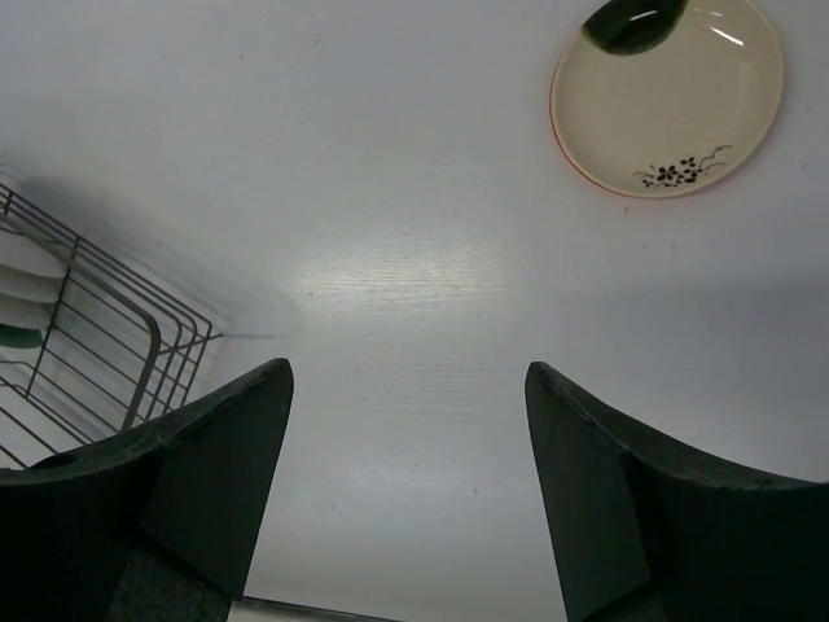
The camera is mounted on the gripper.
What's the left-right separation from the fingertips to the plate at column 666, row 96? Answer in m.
right: 0.186
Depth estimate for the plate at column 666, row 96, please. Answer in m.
0.381
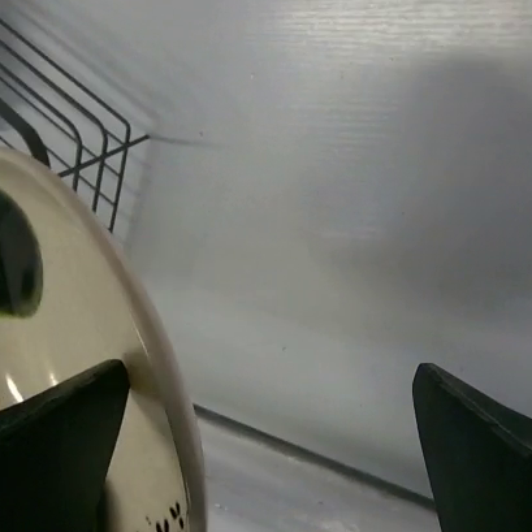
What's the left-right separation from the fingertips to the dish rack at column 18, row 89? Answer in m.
left: 0.236
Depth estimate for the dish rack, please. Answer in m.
0.449
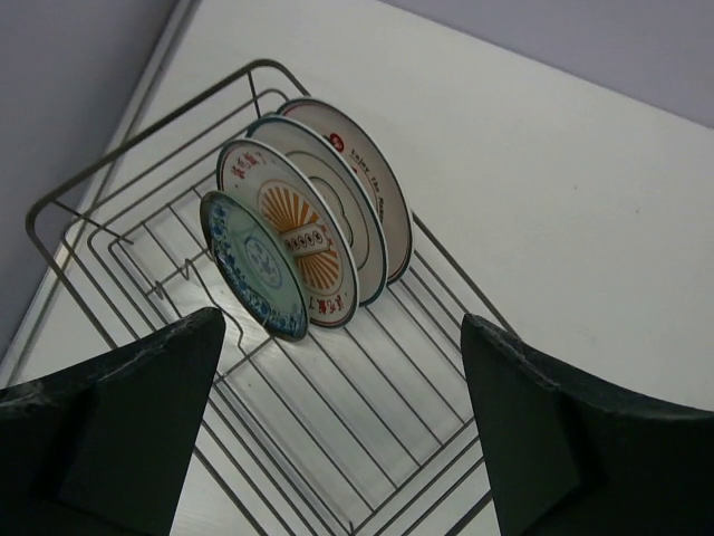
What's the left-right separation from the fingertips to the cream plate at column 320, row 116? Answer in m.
left: 0.025
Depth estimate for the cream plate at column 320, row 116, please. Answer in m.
0.344
